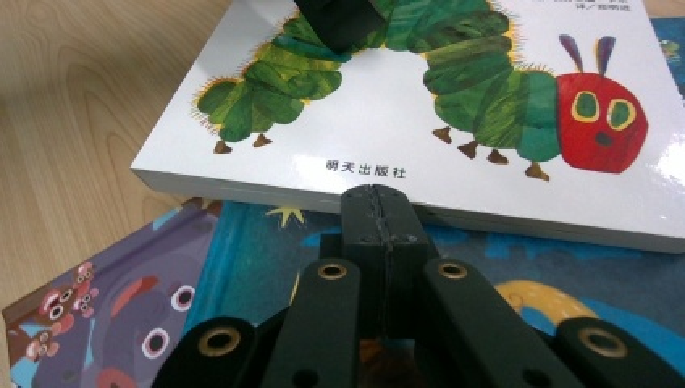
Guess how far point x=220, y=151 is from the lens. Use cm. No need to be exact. Approx. 10 cm
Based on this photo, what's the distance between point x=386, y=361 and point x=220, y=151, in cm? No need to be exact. Approx. 8 cm
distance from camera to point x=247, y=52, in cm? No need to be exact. Approx. 14 cm
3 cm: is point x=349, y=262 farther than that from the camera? Yes
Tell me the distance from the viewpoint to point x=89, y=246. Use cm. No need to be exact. Approx. 16 cm
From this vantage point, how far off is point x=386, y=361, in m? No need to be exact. Approx. 0.09 m
